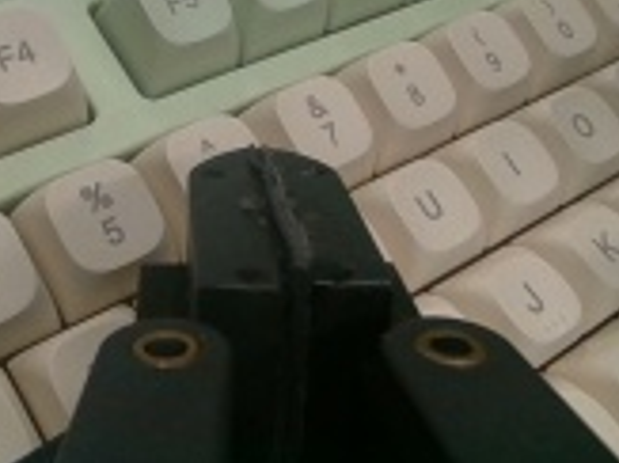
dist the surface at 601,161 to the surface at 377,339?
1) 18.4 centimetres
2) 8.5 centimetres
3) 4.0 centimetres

2)

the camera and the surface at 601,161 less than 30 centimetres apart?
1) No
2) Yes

2)

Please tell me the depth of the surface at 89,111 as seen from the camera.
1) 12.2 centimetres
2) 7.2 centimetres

1)

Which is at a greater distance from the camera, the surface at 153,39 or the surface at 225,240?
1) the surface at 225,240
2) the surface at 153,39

2)

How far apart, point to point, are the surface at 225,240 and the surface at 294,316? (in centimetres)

1.1 centimetres

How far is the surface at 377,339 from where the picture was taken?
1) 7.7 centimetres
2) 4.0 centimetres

1)

